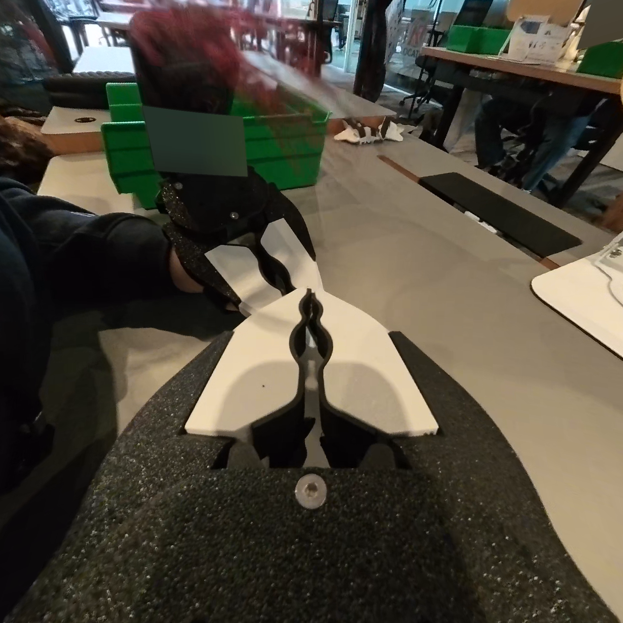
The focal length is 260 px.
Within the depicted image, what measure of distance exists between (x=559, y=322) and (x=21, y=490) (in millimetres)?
455

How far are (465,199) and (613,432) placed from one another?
0.376m

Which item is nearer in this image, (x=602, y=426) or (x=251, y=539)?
(x=251, y=539)

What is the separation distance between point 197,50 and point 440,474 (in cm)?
16.8

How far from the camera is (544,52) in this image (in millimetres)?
1347

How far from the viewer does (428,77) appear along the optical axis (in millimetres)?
3539

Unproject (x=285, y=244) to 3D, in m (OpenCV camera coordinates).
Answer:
(-0.019, -0.047, 0.183)

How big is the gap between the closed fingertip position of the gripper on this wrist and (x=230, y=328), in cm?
12.7

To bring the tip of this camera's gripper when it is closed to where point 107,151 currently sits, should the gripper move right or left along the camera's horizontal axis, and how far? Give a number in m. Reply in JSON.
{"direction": "left", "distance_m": 0.230}

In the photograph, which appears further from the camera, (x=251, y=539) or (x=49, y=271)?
(x=49, y=271)

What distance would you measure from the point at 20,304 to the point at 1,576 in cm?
14.0

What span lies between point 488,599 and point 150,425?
0.233 feet

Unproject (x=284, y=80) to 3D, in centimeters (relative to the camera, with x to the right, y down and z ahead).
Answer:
(-5.7, -49.2, 55.7)

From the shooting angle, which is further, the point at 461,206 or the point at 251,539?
the point at 461,206

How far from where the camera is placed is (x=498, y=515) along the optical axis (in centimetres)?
4.9

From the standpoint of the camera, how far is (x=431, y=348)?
24.1 centimetres

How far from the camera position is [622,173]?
2.560 meters

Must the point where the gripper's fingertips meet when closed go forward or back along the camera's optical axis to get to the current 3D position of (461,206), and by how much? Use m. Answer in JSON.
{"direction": "forward", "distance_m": 0.289}

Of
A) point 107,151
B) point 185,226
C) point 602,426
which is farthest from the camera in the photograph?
point 107,151

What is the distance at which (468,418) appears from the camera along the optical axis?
0.215 feet

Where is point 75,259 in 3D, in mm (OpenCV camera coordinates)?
(-202, -44, 223)

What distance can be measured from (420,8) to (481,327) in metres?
6.109

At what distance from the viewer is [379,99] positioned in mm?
3963

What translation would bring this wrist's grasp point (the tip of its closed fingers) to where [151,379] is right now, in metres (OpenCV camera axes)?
(-0.126, 0.063, 0.063)

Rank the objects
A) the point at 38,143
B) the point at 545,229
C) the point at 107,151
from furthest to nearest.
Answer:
1. the point at 38,143
2. the point at 545,229
3. the point at 107,151

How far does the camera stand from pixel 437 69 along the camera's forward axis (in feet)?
5.464

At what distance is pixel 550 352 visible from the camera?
24.6 cm
